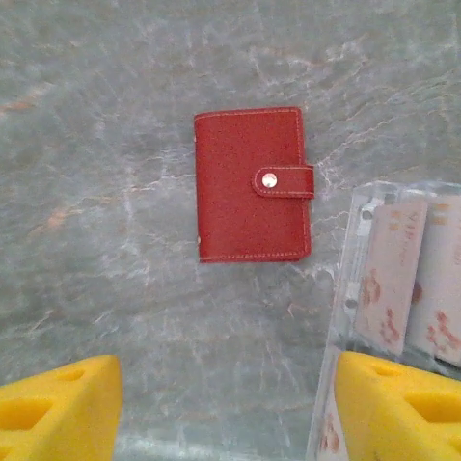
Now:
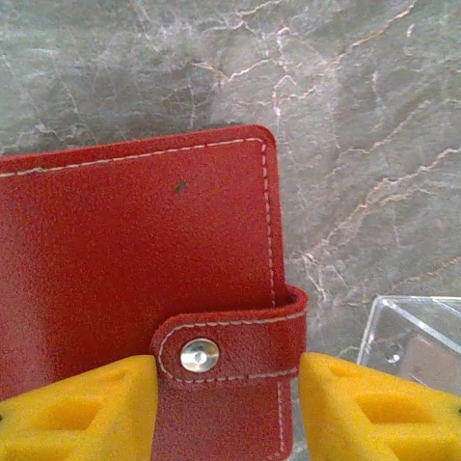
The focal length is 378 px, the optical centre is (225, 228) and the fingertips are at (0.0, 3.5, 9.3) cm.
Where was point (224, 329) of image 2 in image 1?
[279, 169]
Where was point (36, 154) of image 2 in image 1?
[226, 110]
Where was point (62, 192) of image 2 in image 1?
[232, 121]
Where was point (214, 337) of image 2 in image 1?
[275, 173]
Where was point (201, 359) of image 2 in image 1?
[270, 182]
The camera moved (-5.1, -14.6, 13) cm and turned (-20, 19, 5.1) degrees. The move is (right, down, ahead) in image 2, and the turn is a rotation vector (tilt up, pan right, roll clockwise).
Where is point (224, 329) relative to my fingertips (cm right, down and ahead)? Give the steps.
Match in image 1: (279, 169)
Lens distortion: small
Without the rotation = (279, 169) rotated by (20, -19, -5.1) degrees = (137, 18)
Parallax in y = 18 - 329 = -311 px
Pixels from centre = 18 - 228 = -210 px
Depth = (focal length × move down - pixels from centre × move ahead) / parallax = (378 × (-14.6) - (-210) × 13) / (-311) = (-5518.8 - (-2730)) / (-311) = -2788.8 / (-311) = 9.0 cm
Right of the camera = (x - centre x) × depth / focal length = (224 - 225) × 9.0 / 378 = 0.0 cm
Down from the camera = (y - centre y) × depth / focal length = (329 - 228) × 9.0 / 378 = 2.4 cm
Offset = (right, down, depth) - fingertips = (0.0, 2.4, 9.0) - (0.0, 3.5, 9.3) = (0.0, -1.1, -0.3) cm
Would closing now pinch that exact spot? maybe
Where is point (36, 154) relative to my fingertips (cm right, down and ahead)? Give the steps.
Match in image 1: (226, 110)
Lens distortion: small
Without the rotation = (226, 110) rotated by (20, -19, -5.1) degrees = (60, -70)
Parallax in y = -70 - 154 = -224 px
Pixels from centre = -70 - 228 = -298 px
Depth = (focal length × move down - pixels from centre × move ahead) / parallax = (378 × (-14.6) - (-298) × 13) / (-224) = (-5518.8 - (-3874)) / (-224) = -1644.8 / (-224) = 7.3 cm
Right of the camera = (x - centre x) × depth / focal length = (36 - 225) × 7.3 / 378 = -3.6 cm
Down from the camera = (y - centre y) × depth / focal length = (154 - 228) × 7.3 / 378 = -1.4 cm
Offset = (right, down, depth) - fingertips = (-3.6, -1.4, 7.3) - (0.0, 3.5, 9.3) = (-3.6, -4.9, -2.0) cm
Would closing now pinch that exact spot? no
